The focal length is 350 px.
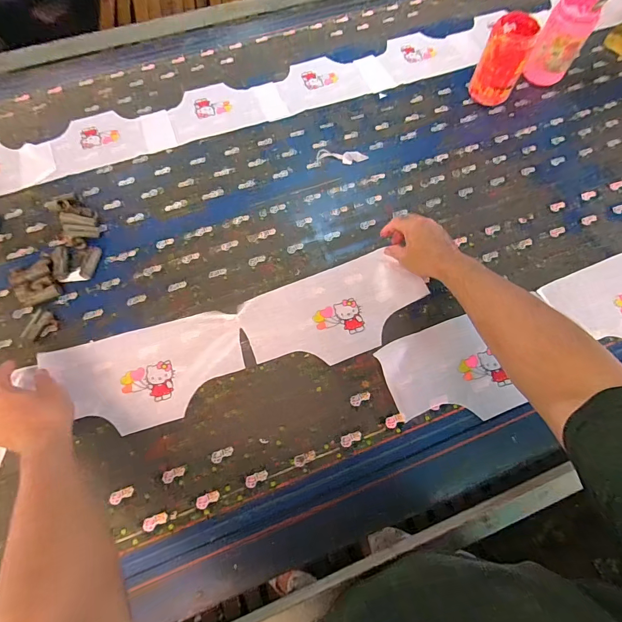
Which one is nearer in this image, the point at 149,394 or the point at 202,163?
the point at 149,394

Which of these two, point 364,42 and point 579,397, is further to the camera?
point 364,42

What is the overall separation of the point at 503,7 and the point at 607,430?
1216 millimetres

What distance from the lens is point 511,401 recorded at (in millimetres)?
557

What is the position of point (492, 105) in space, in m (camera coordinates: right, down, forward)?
(0.421, -0.476, 0.812)

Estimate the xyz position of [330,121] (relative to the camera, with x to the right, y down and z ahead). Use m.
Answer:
(0.045, -0.440, 0.819)

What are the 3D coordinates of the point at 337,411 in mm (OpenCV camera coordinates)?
(42, 160, 560)

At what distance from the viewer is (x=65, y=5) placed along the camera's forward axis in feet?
4.736

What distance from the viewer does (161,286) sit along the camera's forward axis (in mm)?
647

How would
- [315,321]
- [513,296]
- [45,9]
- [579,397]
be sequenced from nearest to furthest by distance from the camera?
[579,397] → [513,296] → [315,321] → [45,9]

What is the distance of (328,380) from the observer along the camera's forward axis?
0.578 m

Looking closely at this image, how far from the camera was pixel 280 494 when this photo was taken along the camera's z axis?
522 mm

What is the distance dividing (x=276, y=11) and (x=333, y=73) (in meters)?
0.344

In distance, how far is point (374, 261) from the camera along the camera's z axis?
2.155 ft

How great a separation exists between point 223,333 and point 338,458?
0.276 metres

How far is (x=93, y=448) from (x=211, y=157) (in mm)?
605

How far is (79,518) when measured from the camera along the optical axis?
14.46 inches

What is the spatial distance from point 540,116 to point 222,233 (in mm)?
786

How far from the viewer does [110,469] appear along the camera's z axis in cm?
53.0

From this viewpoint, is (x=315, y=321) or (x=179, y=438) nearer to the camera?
(x=179, y=438)

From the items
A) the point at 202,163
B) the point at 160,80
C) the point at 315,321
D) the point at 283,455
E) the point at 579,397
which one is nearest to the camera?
the point at 579,397

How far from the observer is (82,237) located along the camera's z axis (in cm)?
67.6

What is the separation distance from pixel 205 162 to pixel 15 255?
41.2 cm
